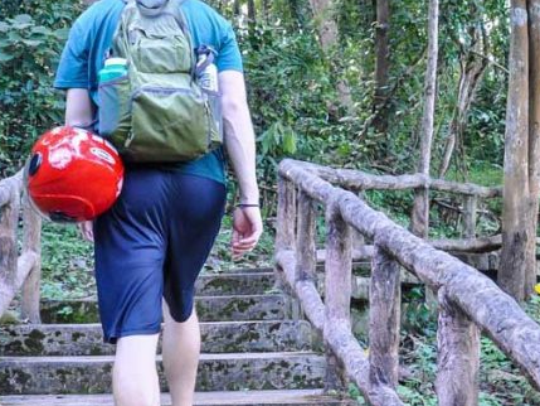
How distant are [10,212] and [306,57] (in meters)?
6.45

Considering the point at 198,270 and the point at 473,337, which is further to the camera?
the point at 198,270

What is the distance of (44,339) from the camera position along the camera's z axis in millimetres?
4879

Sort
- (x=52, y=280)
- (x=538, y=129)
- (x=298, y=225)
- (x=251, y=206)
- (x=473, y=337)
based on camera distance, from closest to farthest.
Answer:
1. (x=473, y=337)
2. (x=251, y=206)
3. (x=298, y=225)
4. (x=52, y=280)
5. (x=538, y=129)

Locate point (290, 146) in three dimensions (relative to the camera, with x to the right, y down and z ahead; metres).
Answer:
(0.22, -0.59, 9.33)

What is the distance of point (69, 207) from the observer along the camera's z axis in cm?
284

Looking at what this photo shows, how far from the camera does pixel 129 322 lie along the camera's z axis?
2990 mm

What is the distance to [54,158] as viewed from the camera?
2.82m

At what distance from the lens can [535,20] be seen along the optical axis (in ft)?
30.3

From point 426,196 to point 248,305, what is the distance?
4086 millimetres

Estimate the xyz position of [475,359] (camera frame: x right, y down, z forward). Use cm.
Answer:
(57, 44, 245)

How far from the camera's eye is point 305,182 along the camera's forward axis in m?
4.79

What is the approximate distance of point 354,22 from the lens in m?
13.2

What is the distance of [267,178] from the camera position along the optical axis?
10755 millimetres

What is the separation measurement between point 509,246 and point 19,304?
5.94 metres

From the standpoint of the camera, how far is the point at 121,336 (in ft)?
9.83

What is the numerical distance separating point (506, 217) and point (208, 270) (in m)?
4.03

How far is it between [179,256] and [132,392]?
0.51m

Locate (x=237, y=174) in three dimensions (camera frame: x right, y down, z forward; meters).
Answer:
(-0.12, -0.11, 3.31)

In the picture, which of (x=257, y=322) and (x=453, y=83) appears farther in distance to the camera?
(x=453, y=83)

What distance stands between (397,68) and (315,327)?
820 cm

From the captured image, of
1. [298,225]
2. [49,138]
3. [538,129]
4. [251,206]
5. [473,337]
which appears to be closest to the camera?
[473,337]

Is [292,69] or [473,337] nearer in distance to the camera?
[473,337]
